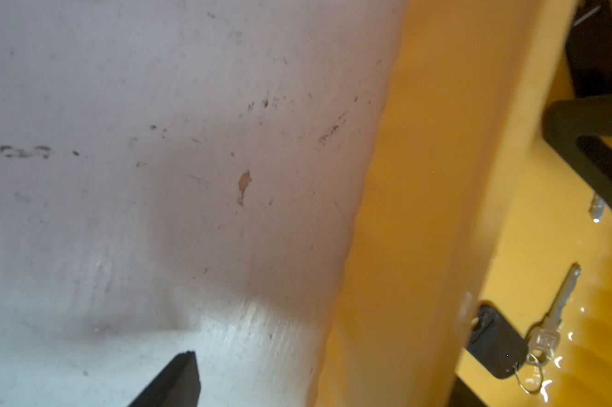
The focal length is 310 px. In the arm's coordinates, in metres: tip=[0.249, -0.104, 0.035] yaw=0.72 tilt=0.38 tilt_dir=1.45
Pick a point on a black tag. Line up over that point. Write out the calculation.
Black tag: pixel (497, 346)
Where the gripper would land: (284, 323)
Error right in the picture: about 0.100 m
Error up in the picture: about -0.027 m
Picture right, in the arm's axes = (cos(yaw), sin(yaw)) = (cos(0.72), sin(0.72)) = (0.752, 0.659)
Picture up, in the arm's axes = (-sin(yaw), cos(yaw)) = (-0.659, 0.752)
Move = error right * picture right + error up * picture up = 0.100 * (0.752, 0.659) + (-0.027) * (-0.659, 0.752) = (0.093, 0.046) m
Target = tip + move = (0.249, -0.104) + (0.093, 0.046) = (0.342, -0.058) m
Length of the move = sqrt(0.093^2 + 0.046^2) = 0.104 m
Lined up to begin with (within 0.02 m)? 0.104 >= 0.02, so no
